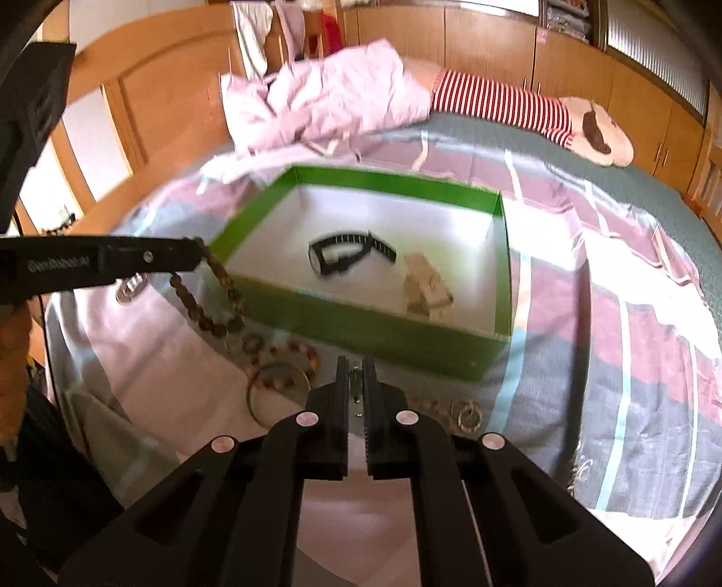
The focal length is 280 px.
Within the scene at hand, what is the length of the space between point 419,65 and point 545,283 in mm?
935

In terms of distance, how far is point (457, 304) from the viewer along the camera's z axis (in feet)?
0.887

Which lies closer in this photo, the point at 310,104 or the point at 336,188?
the point at 336,188

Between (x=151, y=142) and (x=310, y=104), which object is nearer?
(x=151, y=142)

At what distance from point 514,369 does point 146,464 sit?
0.355 meters

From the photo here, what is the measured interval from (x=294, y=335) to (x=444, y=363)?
0.138 m

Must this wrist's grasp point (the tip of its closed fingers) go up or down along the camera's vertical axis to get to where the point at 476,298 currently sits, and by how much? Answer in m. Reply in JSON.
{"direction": "up", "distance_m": 0.031}

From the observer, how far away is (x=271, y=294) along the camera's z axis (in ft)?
0.711

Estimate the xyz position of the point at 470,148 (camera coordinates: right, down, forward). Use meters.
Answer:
(0.262, -0.333, 0.538)

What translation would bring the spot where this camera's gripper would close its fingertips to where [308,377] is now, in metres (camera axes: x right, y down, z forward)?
(-0.043, 0.036, 0.102)

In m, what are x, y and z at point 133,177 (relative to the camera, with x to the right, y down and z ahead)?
(-0.483, -0.252, 0.416)

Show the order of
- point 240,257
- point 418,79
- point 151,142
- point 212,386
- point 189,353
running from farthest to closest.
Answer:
1. point 418,79
2. point 151,142
3. point 240,257
4. point 189,353
5. point 212,386

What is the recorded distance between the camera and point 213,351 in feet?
0.820

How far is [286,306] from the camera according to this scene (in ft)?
0.731

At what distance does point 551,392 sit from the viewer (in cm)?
19.7

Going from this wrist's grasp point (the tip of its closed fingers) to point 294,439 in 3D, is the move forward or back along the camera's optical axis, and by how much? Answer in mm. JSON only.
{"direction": "back", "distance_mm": 60}

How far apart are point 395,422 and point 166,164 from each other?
70.2 cm

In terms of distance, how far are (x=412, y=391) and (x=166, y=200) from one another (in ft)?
1.817

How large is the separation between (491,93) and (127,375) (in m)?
1.178

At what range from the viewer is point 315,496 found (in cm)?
16.5

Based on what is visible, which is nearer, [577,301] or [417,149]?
[577,301]

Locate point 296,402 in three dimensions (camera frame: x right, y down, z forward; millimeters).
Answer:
(-50, 90, 216)

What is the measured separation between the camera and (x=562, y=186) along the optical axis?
437 millimetres

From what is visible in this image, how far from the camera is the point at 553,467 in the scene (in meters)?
0.152

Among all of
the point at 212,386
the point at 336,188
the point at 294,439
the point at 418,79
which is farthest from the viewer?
the point at 418,79

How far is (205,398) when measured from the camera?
0.713ft

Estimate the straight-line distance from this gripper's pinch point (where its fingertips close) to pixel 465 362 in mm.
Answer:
108
